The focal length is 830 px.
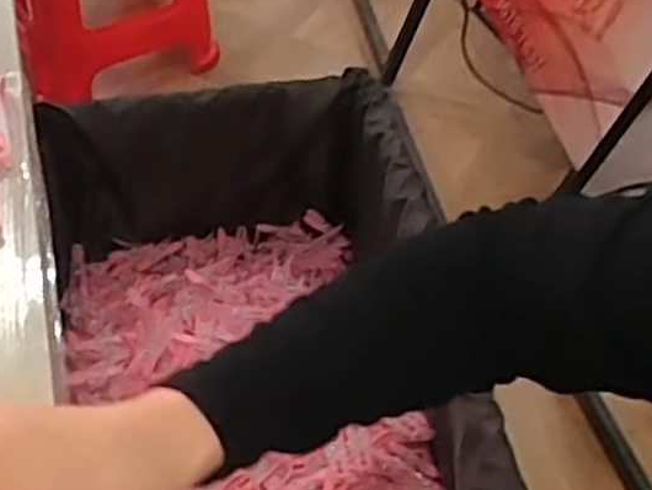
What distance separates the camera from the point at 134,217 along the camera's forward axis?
116.2 cm

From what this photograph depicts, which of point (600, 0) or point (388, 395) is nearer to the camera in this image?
point (388, 395)

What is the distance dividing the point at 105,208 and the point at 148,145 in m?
0.12

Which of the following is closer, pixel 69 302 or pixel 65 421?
pixel 65 421

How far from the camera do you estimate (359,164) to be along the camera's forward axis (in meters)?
1.18

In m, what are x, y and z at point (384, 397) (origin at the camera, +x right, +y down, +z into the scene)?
(0.026, 0.071, 0.388)

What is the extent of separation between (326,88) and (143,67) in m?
0.68

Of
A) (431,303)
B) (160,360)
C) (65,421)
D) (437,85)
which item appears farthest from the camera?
(437,85)

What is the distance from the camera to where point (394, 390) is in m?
0.39

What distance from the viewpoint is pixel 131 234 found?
1.18 meters

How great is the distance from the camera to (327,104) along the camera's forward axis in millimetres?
1110

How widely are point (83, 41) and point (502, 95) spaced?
781 mm

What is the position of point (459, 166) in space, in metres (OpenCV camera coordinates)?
(0.235, -0.136, 1.619)

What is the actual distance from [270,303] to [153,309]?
0.498ft

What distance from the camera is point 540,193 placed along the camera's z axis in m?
1.62

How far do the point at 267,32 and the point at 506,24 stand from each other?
25.19 inches

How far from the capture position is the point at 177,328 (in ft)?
3.22

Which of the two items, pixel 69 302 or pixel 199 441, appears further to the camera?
pixel 69 302

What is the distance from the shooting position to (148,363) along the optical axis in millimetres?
919

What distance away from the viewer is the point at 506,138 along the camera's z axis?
163.9 centimetres

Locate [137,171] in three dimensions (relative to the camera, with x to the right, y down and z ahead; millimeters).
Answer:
(-255, -98, 1109)

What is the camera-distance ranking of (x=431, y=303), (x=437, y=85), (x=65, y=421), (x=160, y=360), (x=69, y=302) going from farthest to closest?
1. (x=437, y=85)
2. (x=69, y=302)
3. (x=160, y=360)
4. (x=431, y=303)
5. (x=65, y=421)

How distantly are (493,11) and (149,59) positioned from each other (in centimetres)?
67.4
